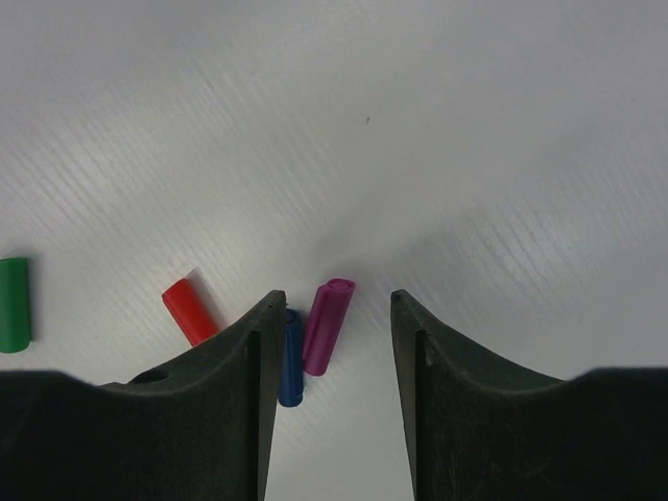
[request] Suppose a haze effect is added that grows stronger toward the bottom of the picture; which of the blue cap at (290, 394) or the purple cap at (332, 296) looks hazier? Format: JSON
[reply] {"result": "the blue cap"}
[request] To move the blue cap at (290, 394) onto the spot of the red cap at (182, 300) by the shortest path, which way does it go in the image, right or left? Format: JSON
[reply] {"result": "left"}
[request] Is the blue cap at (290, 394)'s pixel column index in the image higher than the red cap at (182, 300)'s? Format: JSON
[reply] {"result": "yes"}
